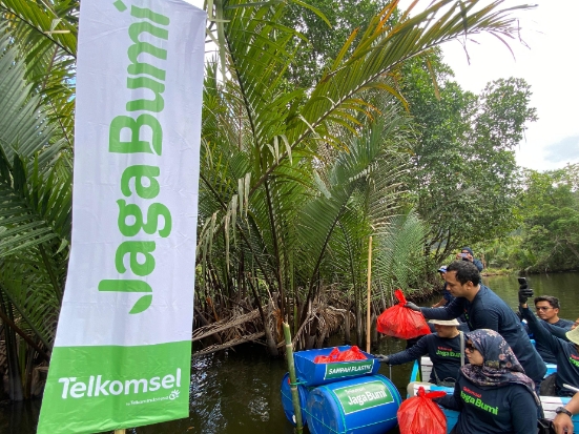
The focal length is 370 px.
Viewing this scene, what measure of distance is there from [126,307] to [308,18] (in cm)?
1095

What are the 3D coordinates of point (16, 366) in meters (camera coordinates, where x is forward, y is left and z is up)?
(4.29, 3.11, -1.70)

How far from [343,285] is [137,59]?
224 inches

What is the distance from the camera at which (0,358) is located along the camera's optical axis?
559cm

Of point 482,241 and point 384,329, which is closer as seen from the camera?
point 384,329

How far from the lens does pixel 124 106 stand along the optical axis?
1.87 m

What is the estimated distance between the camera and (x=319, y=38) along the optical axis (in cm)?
1111

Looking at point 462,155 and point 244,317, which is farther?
point 462,155

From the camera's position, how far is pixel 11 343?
416 centimetres

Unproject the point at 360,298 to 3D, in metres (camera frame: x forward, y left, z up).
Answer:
(6.92, -1.33, -1.52)

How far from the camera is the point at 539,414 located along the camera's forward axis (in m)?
2.49

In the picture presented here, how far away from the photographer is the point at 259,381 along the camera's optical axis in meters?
5.52

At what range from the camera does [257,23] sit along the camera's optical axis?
276cm

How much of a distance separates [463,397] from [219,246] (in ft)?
13.9

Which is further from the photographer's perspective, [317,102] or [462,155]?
[462,155]

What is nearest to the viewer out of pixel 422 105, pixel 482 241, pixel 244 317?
pixel 244 317

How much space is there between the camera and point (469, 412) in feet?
8.40

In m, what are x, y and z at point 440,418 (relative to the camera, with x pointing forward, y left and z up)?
(2.74, -1.11, -1.49)

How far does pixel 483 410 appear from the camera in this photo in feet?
7.82

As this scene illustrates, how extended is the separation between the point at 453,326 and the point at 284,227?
2273 millimetres

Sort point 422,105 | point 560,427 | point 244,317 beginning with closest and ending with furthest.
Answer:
point 560,427 → point 244,317 → point 422,105

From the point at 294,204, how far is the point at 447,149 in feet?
32.9

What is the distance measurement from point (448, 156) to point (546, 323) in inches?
399
